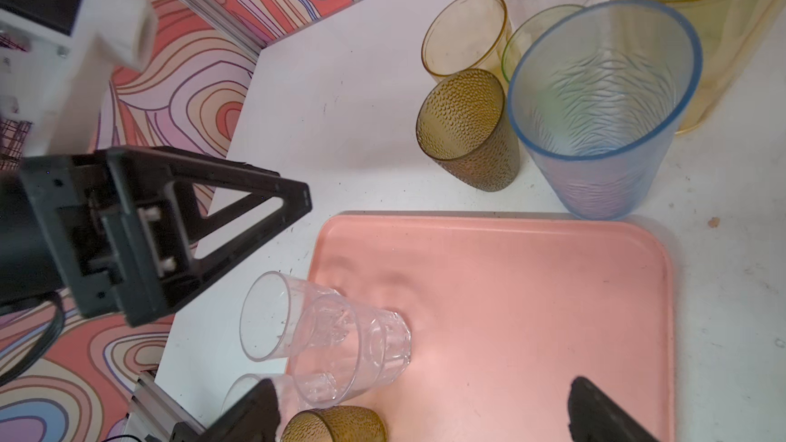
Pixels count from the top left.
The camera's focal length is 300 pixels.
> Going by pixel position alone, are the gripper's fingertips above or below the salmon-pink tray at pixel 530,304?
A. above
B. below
B.
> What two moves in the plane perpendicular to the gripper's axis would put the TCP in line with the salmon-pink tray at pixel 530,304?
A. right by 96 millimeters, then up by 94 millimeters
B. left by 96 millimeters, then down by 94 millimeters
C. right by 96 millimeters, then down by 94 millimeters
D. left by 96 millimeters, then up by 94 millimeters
C.
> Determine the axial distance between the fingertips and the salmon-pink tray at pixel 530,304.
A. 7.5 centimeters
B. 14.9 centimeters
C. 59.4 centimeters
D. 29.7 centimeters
B.
